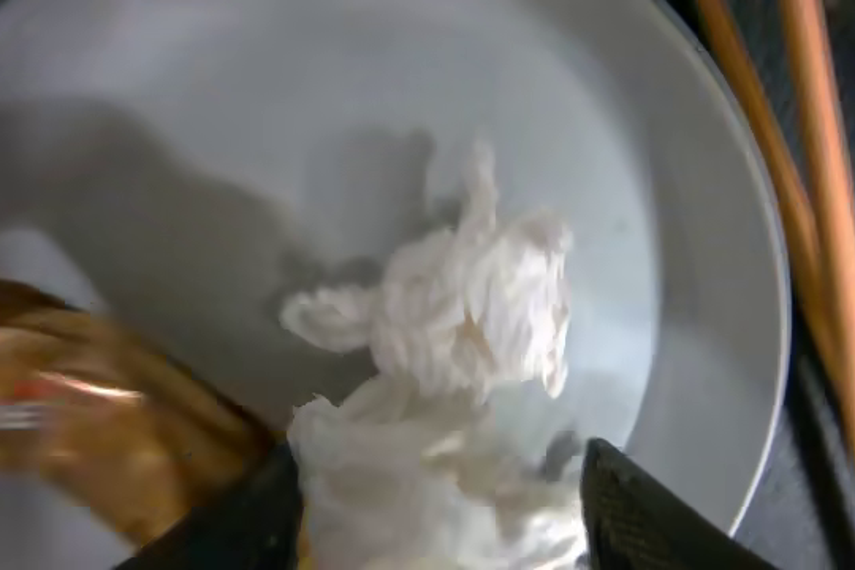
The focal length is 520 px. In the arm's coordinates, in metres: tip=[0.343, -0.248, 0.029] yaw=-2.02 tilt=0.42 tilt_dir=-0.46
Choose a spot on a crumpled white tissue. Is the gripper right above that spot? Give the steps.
Crumpled white tissue: at (461, 339)
Going straight down, the gripper lands at: (441, 449)
Gap right in the image ~ 0.004 m
Gap up in the image ~ 0.021 m
Image right, in the arm's axes = (cos(yaw), sin(yaw)) = (cos(-2.02), sin(-2.02)) = (-0.434, -0.901)
Image up, in the arm's axes = (-sin(yaw), cos(yaw)) = (0.901, -0.434)
Move = gap right * image right + gap up * image up = 0.004 * (-0.434, -0.901) + 0.021 * (0.901, -0.434) = (0.017, -0.013) m
Goal = tip + move = (0.343, -0.248) + (0.017, -0.013) = (0.360, -0.261) m
Distance to move = sqrt(0.017**2 + (-0.013)**2) = 0.021 m
Lined up (within 0.02 m)? 0.021 >= 0.02, so no
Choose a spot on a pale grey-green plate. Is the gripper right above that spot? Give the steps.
Pale grey-green plate: at (651, 190)
Going straight down, the gripper lands at: (441, 449)
Gap right in the image ~ 0.052 m
Gap up in the image ~ 0.056 m
Image right, in the arm's axes = (cos(yaw), sin(yaw)) = (cos(-2.02), sin(-2.02)) = (-0.434, -0.901)
Image up, in the arm's axes = (-sin(yaw), cos(yaw)) = (0.901, -0.434)
Move = gap right * image right + gap up * image up = 0.052 * (-0.434, -0.901) + 0.056 * (0.901, -0.434) = (0.028, -0.071) m
Goal = tip + move = (0.343, -0.248) + (0.028, -0.071) = (0.371, -0.319) m
Distance to move = sqrt(0.028**2 + (-0.071)**2) = 0.076 m
Lined up (within 0.02 m)? 0.076 >= 0.02, so no
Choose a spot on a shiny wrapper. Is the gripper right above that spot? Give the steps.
Shiny wrapper: at (67, 414)
Going straight down, the gripper lands at: (441, 449)
Gap right in the image ~ -0.078 m
Gap up in the image ~ 0.006 m
Image right, in the arm's axes = (cos(yaw), sin(yaw)) = (cos(-2.02), sin(-2.02)) = (-0.434, -0.901)
Image up, in the arm's axes = (-sin(yaw), cos(yaw)) = (0.901, -0.434)
Move = gap right * image right + gap up * image up = -0.078 * (-0.434, -0.901) + 0.006 * (0.901, -0.434) = (0.039, 0.068) m
Goal = tip + move = (0.343, -0.248) + (0.039, 0.068) = (0.382, -0.180) m
Distance to move = sqrt(0.039**2 + 0.068**2) = 0.078 m
Lined up (within 0.02 m)? 0.078 >= 0.02, so no
